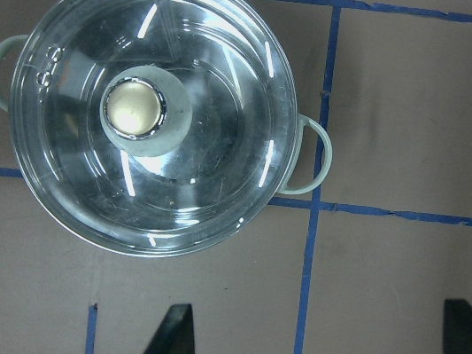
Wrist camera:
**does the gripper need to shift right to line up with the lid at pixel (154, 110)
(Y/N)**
N

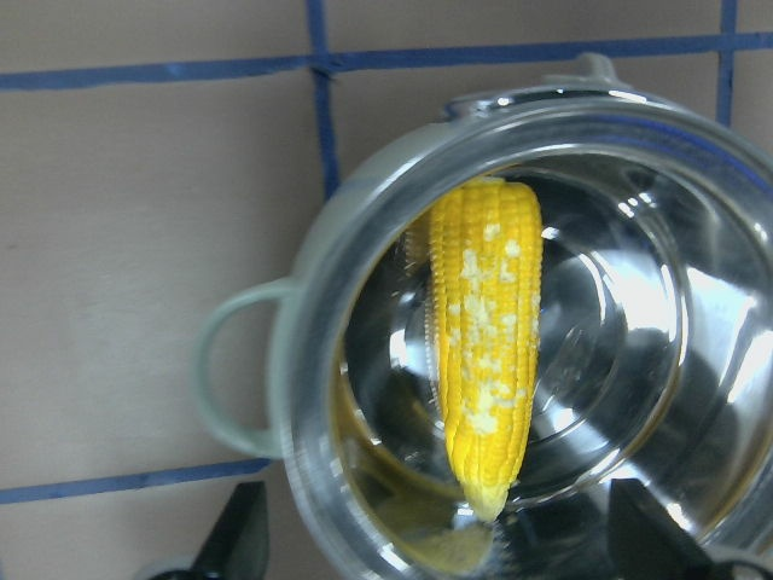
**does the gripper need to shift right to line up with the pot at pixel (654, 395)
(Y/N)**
Y

